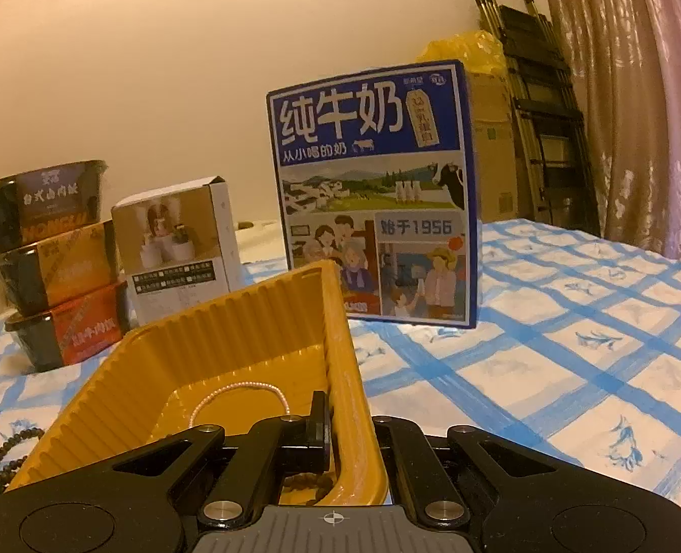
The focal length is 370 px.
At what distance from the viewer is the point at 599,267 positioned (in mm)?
532

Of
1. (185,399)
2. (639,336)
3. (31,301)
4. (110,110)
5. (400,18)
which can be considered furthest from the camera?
(400,18)

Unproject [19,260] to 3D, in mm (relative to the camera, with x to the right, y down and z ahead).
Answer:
(-381, -30, 330)

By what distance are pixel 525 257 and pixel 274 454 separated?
638 millimetres

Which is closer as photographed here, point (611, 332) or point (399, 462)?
point (399, 462)

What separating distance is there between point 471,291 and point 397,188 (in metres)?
0.130

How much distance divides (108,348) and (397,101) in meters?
0.470

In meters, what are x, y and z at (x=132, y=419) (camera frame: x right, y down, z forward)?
(-0.153, 0.102, 0.232)

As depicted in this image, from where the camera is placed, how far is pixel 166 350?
29.9cm

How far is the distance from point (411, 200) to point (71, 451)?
0.362m

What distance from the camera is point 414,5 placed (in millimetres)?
1240

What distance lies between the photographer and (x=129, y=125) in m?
1.033

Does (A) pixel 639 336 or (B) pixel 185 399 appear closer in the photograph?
(B) pixel 185 399

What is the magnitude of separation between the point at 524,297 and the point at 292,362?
319 millimetres

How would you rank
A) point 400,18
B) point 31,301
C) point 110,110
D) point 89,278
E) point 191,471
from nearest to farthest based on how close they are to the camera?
point 191,471, point 31,301, point 89,278, point 110,110, point 400,18

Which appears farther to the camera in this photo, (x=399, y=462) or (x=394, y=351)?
(x=394, y=351)

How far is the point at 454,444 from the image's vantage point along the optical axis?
7.9 centimetres

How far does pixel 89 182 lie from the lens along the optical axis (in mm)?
408

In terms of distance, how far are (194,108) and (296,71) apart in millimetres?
371

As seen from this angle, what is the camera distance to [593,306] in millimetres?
394

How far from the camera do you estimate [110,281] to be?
45.4 centimetres

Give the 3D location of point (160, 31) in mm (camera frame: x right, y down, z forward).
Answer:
(-602, -860, 987)

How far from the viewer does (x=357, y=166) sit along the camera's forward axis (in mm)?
389
